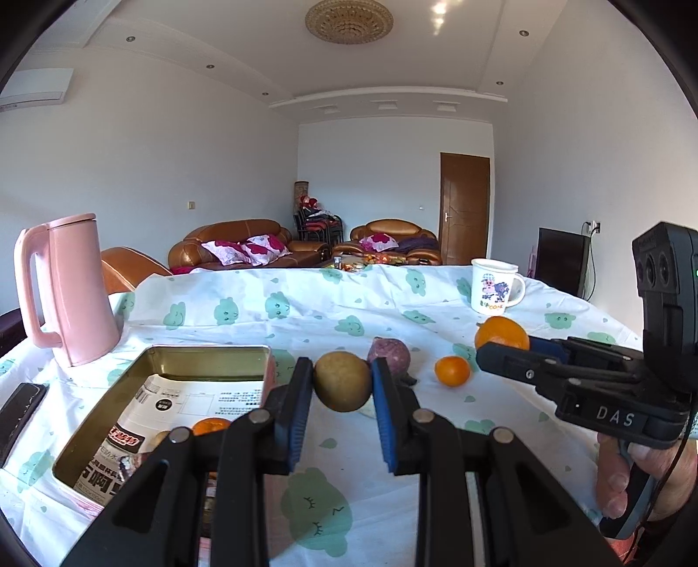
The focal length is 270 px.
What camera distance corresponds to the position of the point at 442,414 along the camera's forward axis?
0.226 meters

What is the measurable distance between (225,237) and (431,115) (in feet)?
12.560

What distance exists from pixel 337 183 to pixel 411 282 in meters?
4.440

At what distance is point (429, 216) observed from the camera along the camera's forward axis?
13.726 feet

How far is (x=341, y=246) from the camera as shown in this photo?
373.6 centimetres

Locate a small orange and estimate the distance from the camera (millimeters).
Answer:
(453,371), 258 millimeters

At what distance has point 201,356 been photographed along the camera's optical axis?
0.254 metres

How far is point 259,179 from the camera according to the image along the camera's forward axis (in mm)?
3631

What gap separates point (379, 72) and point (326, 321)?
12.155 feet

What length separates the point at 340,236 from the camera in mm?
4558

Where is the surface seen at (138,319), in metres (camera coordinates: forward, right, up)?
(0.380, -0.366, -0.038)

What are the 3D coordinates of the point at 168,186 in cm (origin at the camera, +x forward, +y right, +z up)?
(216.9, -180.1, 116.7)

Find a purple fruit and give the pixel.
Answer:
(388, 356)

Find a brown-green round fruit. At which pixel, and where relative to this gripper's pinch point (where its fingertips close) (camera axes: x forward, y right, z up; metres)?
(343, 382), offset (-0.024, 0.001, 0.000)

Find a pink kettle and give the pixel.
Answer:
[66, 288]

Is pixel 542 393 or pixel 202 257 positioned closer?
pixel 542 393

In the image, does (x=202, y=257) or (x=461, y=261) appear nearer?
(x=202, y=257)

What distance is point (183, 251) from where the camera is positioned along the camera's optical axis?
2290 mm

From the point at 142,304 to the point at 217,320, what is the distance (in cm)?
16.1

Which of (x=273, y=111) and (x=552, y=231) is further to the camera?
(x=273, y=111)

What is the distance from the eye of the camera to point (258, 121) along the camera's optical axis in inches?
129.06

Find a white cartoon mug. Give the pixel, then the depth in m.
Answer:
(495,286), 0.445 m

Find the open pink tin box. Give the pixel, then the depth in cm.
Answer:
(210,351), 25.2 cm
